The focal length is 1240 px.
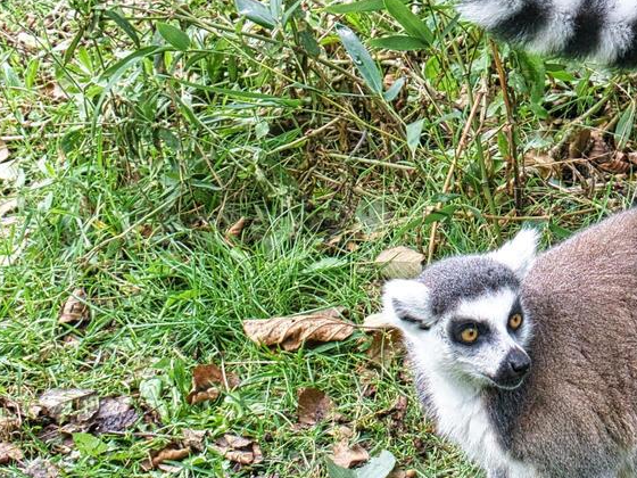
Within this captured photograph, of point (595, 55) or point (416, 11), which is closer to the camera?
point (595, 55)

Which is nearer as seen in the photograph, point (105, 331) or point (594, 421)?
point (594, 421)

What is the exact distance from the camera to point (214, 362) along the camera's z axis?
3637 mm

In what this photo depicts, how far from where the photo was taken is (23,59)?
15.8 feet

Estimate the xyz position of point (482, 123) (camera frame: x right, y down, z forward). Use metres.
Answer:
(0.50, -0.35, 3.76)

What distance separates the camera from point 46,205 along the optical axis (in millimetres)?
4121

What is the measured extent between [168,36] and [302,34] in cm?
42

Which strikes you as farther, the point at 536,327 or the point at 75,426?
the point at 75,426

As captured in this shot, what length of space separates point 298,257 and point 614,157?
1098mm

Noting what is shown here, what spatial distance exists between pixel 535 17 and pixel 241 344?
1.49m

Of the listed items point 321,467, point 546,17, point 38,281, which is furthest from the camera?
point 38,281

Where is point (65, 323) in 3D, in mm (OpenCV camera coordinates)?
(-757, 256, 3812)

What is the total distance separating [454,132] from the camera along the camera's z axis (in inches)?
151

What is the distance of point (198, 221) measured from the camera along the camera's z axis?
4044mm

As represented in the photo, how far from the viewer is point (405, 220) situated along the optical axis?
3848 millimetres

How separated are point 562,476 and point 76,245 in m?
1.83

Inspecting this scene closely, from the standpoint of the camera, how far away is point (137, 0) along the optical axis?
4295mm

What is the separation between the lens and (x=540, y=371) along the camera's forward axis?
9.32 feet

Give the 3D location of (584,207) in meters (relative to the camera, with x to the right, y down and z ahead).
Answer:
(0.83, -0.10, 3.84)

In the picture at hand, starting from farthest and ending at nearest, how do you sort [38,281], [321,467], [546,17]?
[38,281]
[321,467]
[546,17]

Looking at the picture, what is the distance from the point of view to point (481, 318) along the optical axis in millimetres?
2711

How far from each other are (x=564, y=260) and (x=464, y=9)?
2.58 feet

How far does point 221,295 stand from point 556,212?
3.50ft
